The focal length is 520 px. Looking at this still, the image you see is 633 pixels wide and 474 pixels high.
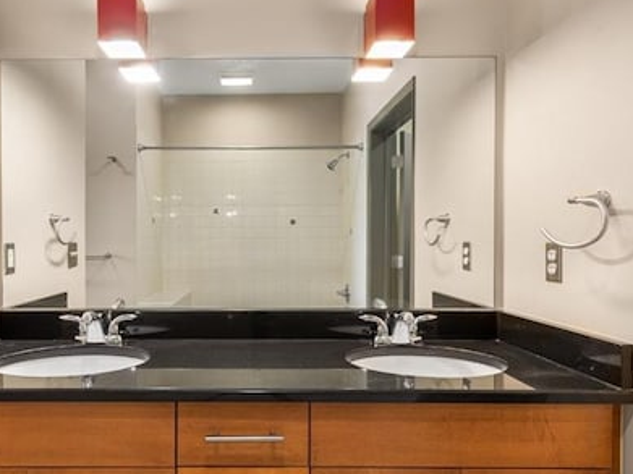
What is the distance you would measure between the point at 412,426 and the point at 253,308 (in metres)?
0.71

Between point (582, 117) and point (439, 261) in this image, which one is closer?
point (582, 117)

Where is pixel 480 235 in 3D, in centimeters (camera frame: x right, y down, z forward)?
(53, 0, 182)

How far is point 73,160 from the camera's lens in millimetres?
1712

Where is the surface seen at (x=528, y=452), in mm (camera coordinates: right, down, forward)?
(466, 482, 1220)

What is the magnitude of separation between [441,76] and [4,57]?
1.47 meters

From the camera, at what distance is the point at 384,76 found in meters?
1.78

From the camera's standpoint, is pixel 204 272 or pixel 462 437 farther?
pixel 204 272

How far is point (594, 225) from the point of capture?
1.36m

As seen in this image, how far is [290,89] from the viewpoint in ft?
5.73

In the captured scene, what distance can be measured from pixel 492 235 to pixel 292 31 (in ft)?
3.11

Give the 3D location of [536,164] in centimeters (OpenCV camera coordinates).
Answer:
(63, -21, 161)

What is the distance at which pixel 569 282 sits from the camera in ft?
4.80

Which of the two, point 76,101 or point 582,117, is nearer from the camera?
point 582,117

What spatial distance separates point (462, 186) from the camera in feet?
6.01

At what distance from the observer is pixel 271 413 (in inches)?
45.7

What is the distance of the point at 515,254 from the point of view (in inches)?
67.9

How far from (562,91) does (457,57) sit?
0.43 meters

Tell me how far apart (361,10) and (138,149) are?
2.88ft

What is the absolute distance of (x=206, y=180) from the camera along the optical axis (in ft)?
5.66

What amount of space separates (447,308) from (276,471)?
2.91 feet
